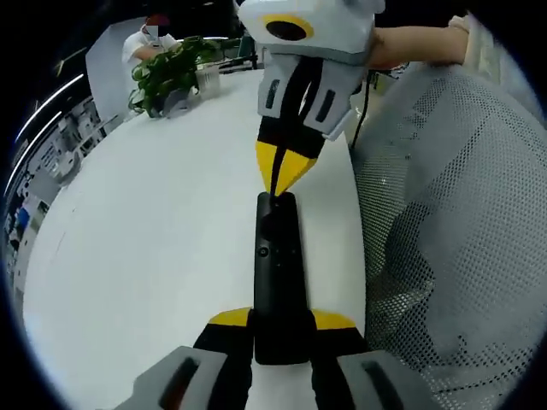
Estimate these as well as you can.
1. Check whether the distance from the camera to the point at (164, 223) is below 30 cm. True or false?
true
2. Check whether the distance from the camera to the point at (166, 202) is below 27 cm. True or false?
true
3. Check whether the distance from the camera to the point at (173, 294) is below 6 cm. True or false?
false
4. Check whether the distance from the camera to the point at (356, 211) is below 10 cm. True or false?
false
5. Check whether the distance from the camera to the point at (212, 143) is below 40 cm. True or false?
true
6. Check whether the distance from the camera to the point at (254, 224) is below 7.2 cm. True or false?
false
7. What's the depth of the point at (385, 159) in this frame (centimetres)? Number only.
18.4
